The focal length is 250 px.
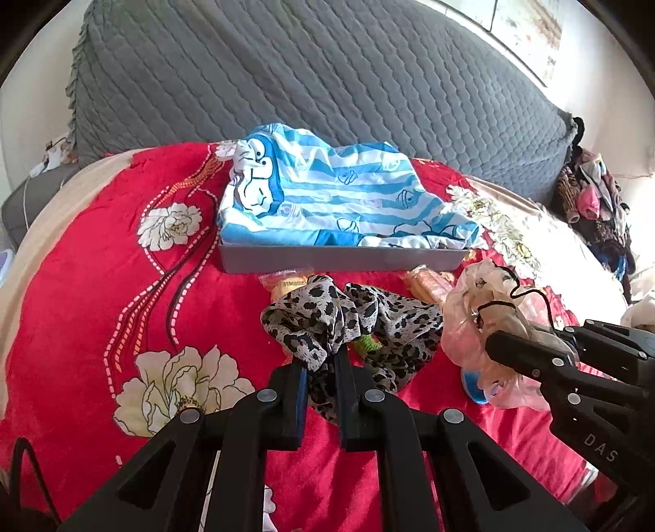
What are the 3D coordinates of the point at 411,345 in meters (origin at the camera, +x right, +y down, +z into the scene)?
(0.047, 0.035, 0.128)

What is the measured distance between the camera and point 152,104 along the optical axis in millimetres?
395

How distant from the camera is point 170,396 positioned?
0.518ft

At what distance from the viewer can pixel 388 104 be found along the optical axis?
1.821ft

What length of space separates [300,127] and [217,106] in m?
0.219

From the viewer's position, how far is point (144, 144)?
17.76 inches

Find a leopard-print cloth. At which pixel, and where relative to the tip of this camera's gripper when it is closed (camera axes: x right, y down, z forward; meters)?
(328,315), offset (0.002, -0.021, -0.031)

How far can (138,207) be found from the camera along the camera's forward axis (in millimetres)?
266

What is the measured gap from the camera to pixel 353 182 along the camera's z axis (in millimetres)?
412

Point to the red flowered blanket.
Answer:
[102,287]

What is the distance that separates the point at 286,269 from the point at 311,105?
49.7 cm

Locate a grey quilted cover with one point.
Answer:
(287,82)

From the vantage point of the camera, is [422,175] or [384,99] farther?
[384,99]

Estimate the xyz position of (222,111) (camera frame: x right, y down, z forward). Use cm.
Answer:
(-24.5, -40.9, 47.5)

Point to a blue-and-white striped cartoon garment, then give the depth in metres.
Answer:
[328, 192], 0.384 metres

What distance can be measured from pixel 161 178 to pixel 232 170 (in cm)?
13.7

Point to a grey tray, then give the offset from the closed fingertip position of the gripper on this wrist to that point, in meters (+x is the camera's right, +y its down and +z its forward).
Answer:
(340, 262), offset (0.017, -0.054, 0.138)

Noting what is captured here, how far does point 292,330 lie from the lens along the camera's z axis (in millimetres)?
103

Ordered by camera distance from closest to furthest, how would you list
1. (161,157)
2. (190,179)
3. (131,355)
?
1. (131,355)
2. (190,179)
3. (161,157)

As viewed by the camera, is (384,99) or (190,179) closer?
(190,179)

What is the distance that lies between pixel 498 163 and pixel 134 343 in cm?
113.6

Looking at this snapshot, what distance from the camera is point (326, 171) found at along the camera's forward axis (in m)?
0.391
